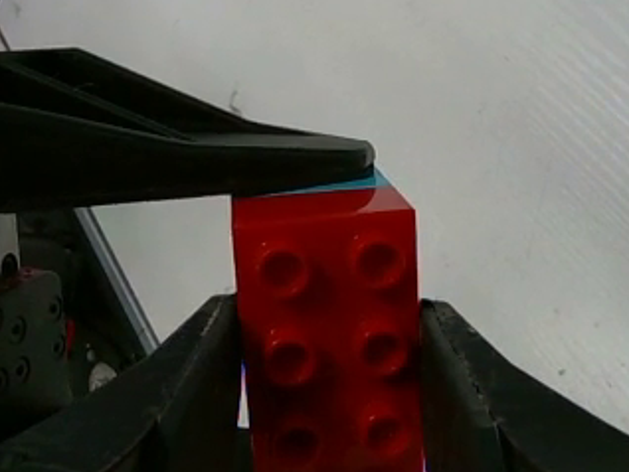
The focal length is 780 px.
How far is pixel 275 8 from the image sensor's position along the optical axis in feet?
1.427

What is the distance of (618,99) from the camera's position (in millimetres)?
309

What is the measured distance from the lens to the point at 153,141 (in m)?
0.137

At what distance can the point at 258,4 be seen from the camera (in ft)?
1.455

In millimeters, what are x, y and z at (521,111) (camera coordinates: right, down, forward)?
(90, -54, 335)

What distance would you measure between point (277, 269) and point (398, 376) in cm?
2.9

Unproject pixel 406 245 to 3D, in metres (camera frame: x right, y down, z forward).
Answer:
(0.016, 0.002, 0.133)

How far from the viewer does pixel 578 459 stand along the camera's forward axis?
72mm

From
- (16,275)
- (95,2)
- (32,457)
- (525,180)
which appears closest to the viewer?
(32,457)

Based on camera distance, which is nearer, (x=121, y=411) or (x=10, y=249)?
(x=121, y=411)

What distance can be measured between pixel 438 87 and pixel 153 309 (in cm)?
23.7

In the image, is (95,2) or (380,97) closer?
(380,97)

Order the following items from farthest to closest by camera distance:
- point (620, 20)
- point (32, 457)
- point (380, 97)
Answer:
point (380, 97), point (620, 20), point (32, 457)

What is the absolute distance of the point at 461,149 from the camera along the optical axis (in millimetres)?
354

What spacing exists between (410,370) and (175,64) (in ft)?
1.276

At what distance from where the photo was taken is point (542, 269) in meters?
0.327

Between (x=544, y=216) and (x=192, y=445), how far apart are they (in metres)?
0.259

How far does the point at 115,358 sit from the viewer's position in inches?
19.94

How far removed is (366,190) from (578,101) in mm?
204

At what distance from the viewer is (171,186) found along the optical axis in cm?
14.0

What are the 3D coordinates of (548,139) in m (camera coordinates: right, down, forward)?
(0.099, -0.041, 0.327)

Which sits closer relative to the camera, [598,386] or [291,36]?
[598,386]

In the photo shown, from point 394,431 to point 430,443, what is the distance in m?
0.018
